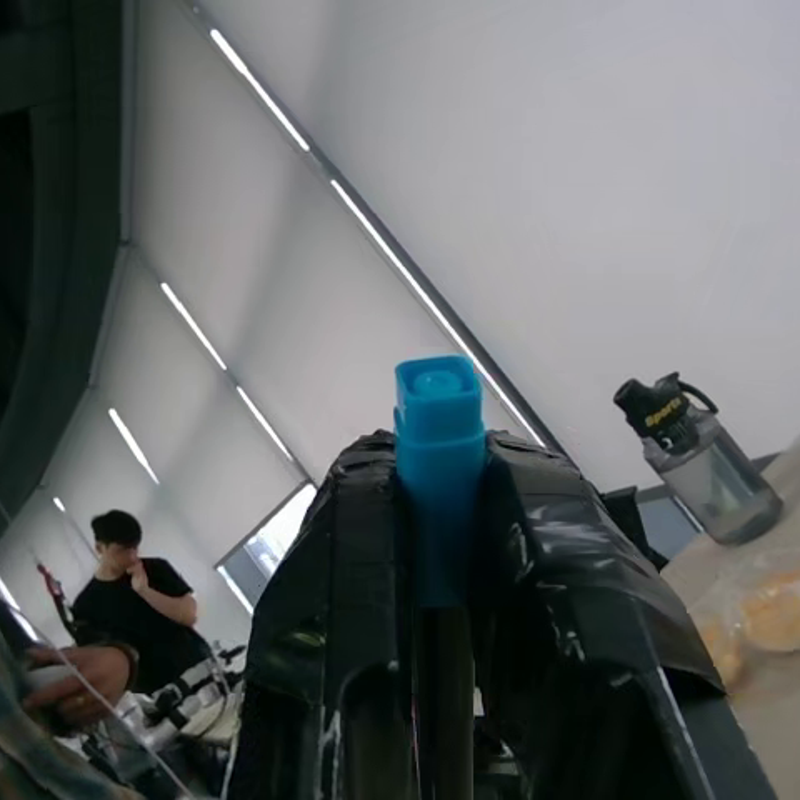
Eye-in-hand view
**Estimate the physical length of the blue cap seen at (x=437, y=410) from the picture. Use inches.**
1.3

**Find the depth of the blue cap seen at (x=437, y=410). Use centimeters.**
7.7

